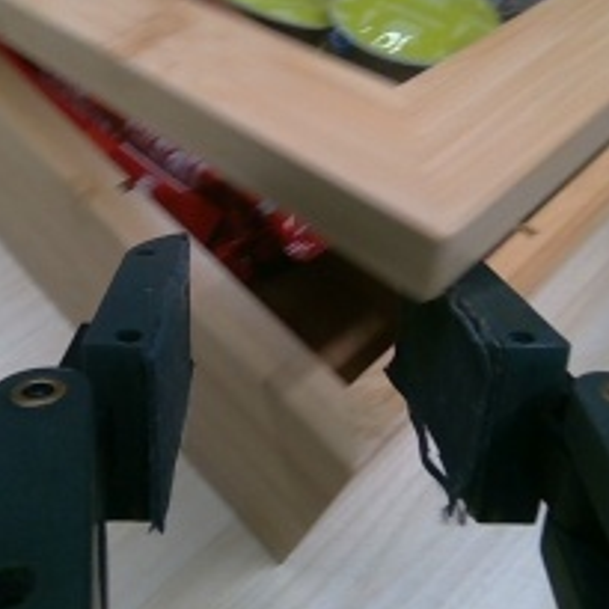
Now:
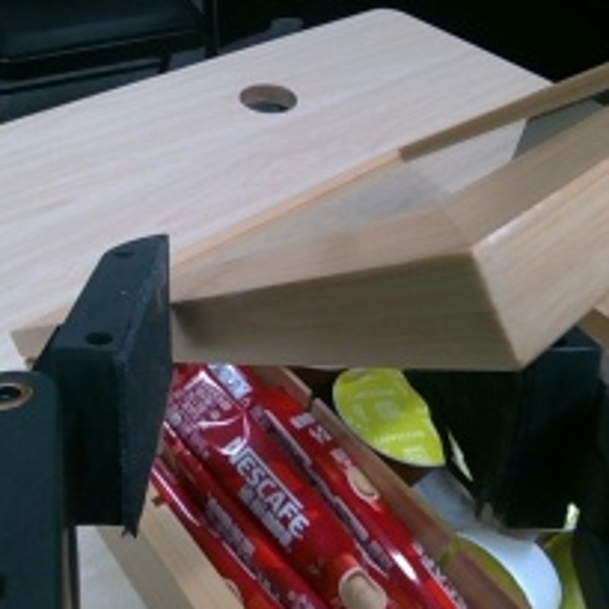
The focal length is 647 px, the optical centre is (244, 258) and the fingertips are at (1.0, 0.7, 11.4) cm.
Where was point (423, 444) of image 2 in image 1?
[296, 11]
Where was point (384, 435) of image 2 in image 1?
out of view
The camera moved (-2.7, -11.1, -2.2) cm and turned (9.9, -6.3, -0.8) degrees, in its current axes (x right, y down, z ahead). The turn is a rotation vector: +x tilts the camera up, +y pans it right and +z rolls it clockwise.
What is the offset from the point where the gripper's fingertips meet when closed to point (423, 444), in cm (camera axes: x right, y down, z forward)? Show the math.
Same point in image 1: (296, 11)
Lens distortion: small
With the camera's turn undone = (296, 11) rotated by (-9.9, 6.3, 0.8) degrees = (367, 131)
Disparity in y = 131 - 444 = -313 px
Pixels from centre = 131 - 258 = -127 px
Depth = (focal length * move down - pixels from centre * move ahead) / disparity = (647 * (-11.1) - (-127) * (-2.2)) / (-313) = (-7181.7 - 279.4) / (-313) = -7461.1 / (-313) = 23.8 cm
Right of the camera = (x - centre x) * depth / focal length = (423 - 244) * 23.8 / 647 = 6.6 cm
Down from the camera = (y - centre y) * depth / focal length = (444 - 258) * 23.8 / 647 = 6.8 cm
From the fingertips = (right, down, depth) - fingertips = (6.6, 6.8, 23.8) - (1.0, 0.7, 11.4) = (5.6, 6.1, 12.4) cm
Would closing now pinch that exact spot? no
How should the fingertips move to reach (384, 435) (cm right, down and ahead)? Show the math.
Same point in image 1: out of view, so can't triangulate
Depth by eye ≈ 23.6 cm
Right of the camera = (x - centre x) * depth / focal length = (384 - 244) * 23.6 / 647 = 5.1 cm
Down from the camera = (y - centre y) * depth / focal length = (435 - 258) * 23.6 / 647 = 6.5 cm
From the fingertips = (right, down, depth) - fingertips = (5.1, 6.5, 23.6) - (1.0, 0.7, 11.4) = (4.1, 5.8, 12.2) cm
Would closing now pinch that exact spot? no
